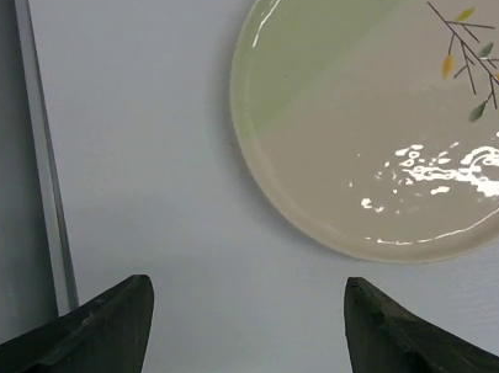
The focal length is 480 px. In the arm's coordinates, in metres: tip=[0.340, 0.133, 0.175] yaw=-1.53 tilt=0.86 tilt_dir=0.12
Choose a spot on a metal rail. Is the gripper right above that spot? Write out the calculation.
Metal rail: pixel (40, 117)
Where the gripper would land: (282, 250)
Offset right in the picture ≈ -0.166 m
Offset up in the picture ≈ 0.093 m
Picture right, in the arm's axes = (cos(yaw), sin(yaw)) = (cos(-1.53), sin(-1.53)) = (0.041, -0.999)
Picture up, in the arm's axes = (-sin(yaw), cos(yaw)) = (0.999, 0.041)
Move = offset right × picture right + offset up × picture up = -0.166 × (0.041, -0.999) + 0.093 × (0.999, 0.041) = (0.086, 0.170) m
New position = tip + move = (0.340, 0.133) + (0.086, 0.170) = (0.426, 0.303) m
Length of the move = √(0.086² + 0.170²) = 0.191 m
Lined up (within 0.02 m)? 0.191 ≥ 0.02, so no
